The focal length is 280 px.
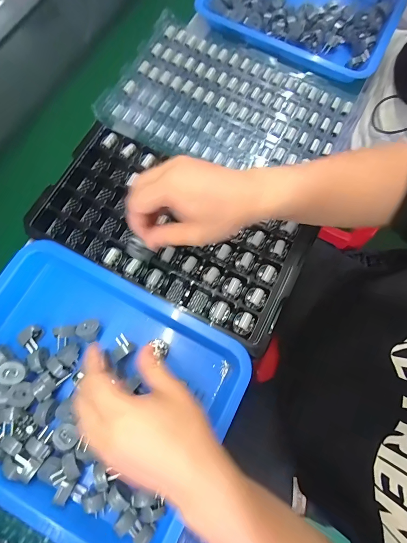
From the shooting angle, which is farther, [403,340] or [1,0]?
[1,0]

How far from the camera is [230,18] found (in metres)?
0.478

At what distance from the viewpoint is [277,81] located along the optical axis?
17.62 inches

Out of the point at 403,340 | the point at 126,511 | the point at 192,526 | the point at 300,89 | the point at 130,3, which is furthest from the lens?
the point at 130,3

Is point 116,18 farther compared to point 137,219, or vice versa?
point 116,18

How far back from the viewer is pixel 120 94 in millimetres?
439

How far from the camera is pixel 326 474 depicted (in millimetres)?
321

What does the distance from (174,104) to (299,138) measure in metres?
0.204

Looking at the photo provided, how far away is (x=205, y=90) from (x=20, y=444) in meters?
0.538

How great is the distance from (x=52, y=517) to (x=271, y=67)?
0.658 metres

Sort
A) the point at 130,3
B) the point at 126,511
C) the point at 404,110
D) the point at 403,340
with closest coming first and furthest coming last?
1. the point at 403,340
2. the point at 126,511
3. the point at 404,110
4. the point at 130,3

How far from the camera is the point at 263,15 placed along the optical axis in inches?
19.58

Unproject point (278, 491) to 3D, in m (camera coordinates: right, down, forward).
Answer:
(0.110, 0.323, 0.411)

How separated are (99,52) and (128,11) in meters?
0.204

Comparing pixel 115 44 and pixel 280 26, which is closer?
pixel 280 26

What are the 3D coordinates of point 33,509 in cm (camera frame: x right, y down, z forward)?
(-17.8, 24.9, 29.5)

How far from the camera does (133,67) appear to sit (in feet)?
1.457

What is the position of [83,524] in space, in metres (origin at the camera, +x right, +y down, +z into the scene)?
(-0.128, 0.270, 0.300)

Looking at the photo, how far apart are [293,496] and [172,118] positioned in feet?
1.961

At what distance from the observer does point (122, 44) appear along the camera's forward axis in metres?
1.274

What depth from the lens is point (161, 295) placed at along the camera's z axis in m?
0.361

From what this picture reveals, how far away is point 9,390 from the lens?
319mm

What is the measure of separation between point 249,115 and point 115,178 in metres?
0.228
